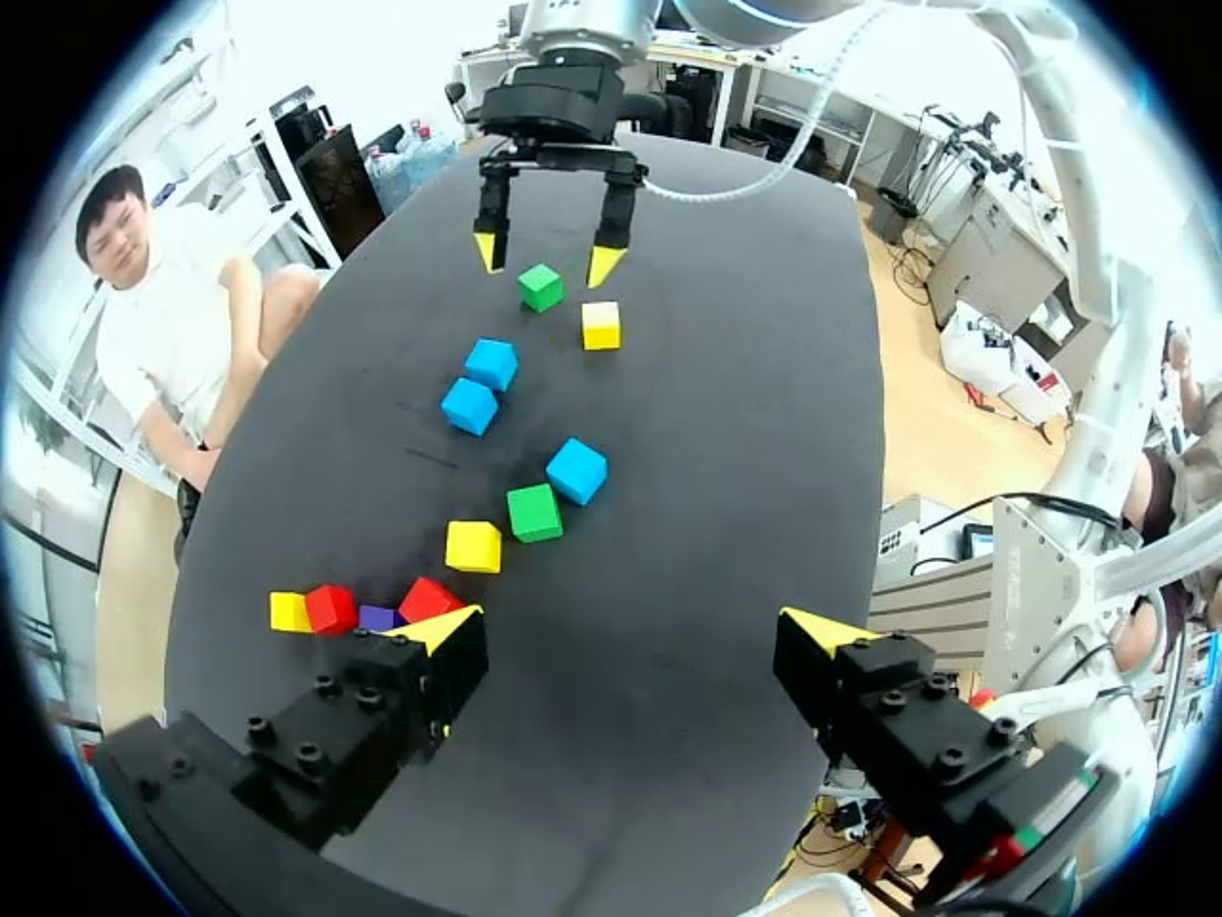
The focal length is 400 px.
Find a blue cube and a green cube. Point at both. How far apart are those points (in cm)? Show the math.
Blue cube: at (579, 469), depth ≈ 26.7 cm
Green cube: at (531, 505), depth ≈ 25.7 cm
Gap across the image ≈ 3.9 cm
Depth gap = 26.7 − 25.7 = 1.0 cm
Straight-line distance = √(gap across the image² + depth gap²) = √(3.9² + 1.0²) = 4.0 cm
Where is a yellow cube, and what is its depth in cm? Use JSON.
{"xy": [472, 543], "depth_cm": 24.5}
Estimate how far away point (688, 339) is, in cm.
35.0
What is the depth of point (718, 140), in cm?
167.8
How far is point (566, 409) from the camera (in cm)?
31.8
